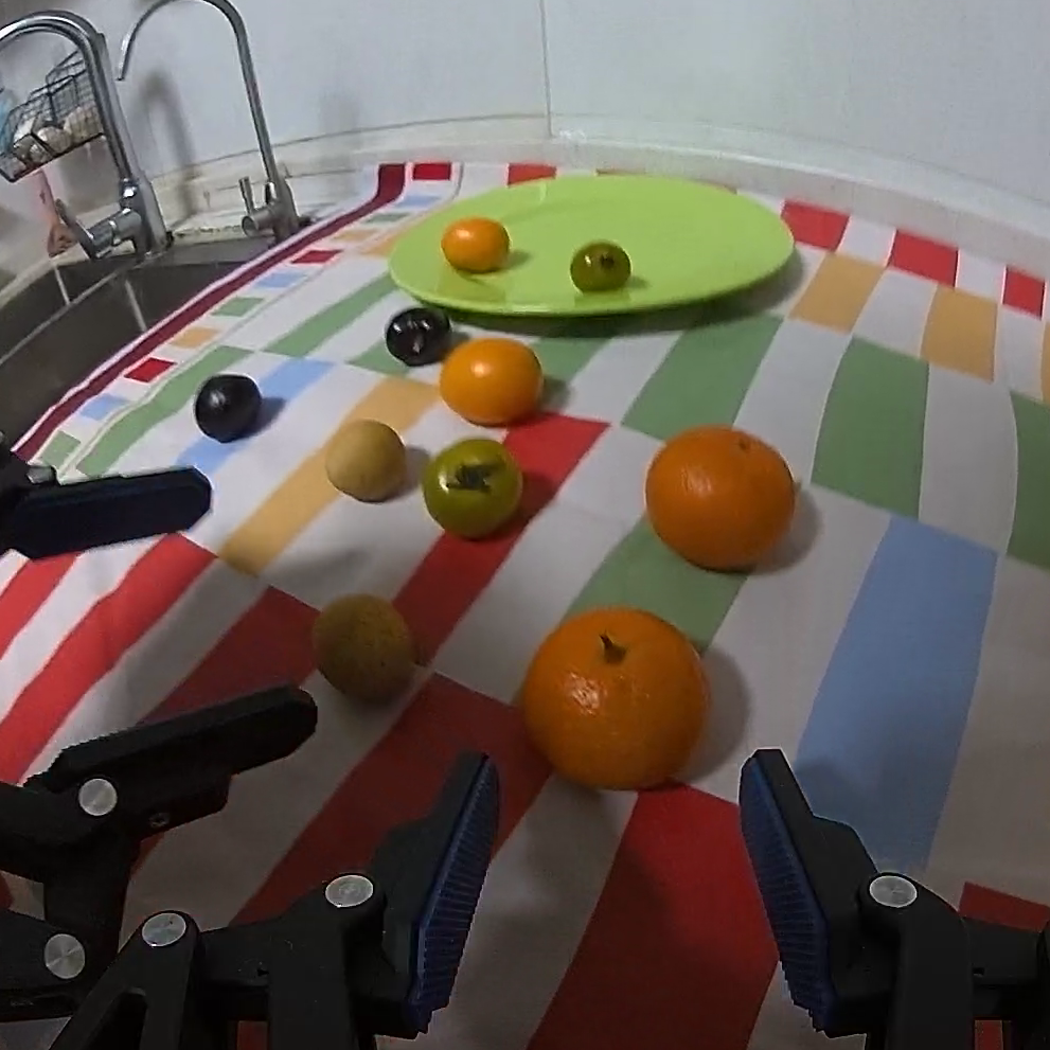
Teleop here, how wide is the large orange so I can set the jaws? That'd be about 3.9 cm.
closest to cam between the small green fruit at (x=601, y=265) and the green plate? The nearer one is the small green fruit.
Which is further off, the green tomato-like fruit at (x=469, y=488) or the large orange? I think the green tomato-like fruit.
